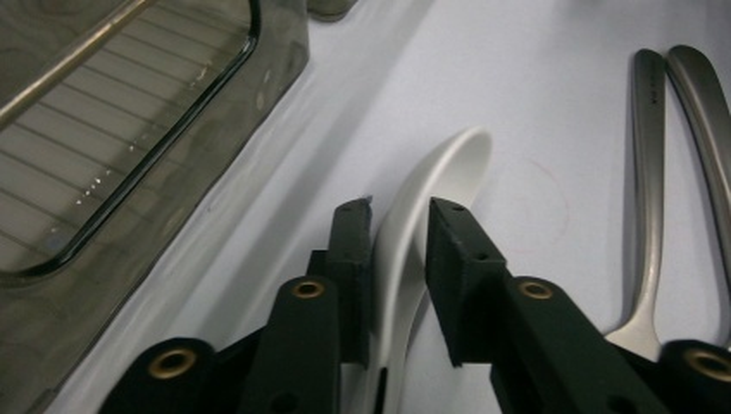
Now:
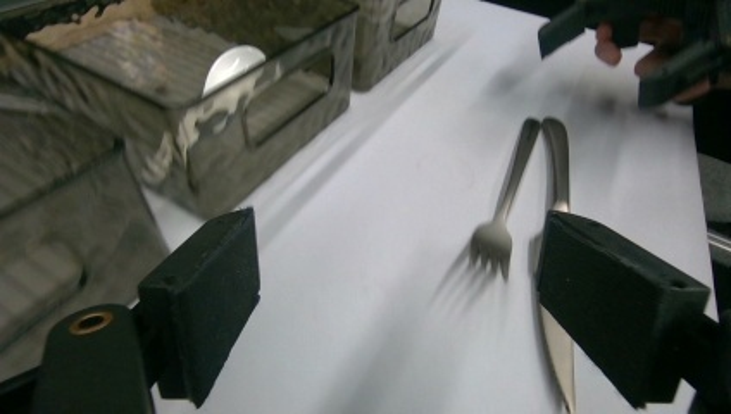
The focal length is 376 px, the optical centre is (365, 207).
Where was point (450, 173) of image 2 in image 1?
[525, 200]
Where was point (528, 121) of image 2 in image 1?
[642, 58]
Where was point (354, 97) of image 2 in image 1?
[317, 35]
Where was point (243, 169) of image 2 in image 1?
[45, 317]
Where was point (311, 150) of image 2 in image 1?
[238, 179]
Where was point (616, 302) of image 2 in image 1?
on the gripper
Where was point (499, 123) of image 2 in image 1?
[590, 67]
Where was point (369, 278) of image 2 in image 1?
out of view
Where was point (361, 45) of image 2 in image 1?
out of view
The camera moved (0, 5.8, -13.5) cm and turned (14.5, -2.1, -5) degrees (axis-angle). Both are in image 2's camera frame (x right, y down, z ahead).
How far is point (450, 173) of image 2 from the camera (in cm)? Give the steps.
Same point in image 1: (525, 200)
Lens distortion: small
With the camera's turn undone = (525, 200) rotated by (-14.5, 2.1, 5) degrees = (543, 313)
Parallax in y = 313 - 173 = 140 px
Pixels from centre = 313 - 207 = 106 px
Depth = (focal length · move down - pixels from centre · move ahead) / parallax = (376 · 5.8 - 106 · (-13.5)) / 140 = (2180.8 - (-1431)) / 140 = 3611.8 / 140 = 25.8 cm
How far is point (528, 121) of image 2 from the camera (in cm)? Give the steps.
Same point in image 1: (642, 58)
Lens distortion: small
With the camera's turn undone = (642, 58) rotated by (-14.5, 2.1, 5) degrees = (655, 181)
Parallax in x = 655 - 528 = 127 px
Pixels from centre = 655 - 365 = 290 px
Depth = (focal length · move right - pixels from centre · move ahead) / parallax = (376 · 0 - 290 · (-13.5)) / 127 = (0 - (-3915)) / 127 = 3915 / 127 = 30.8 cm
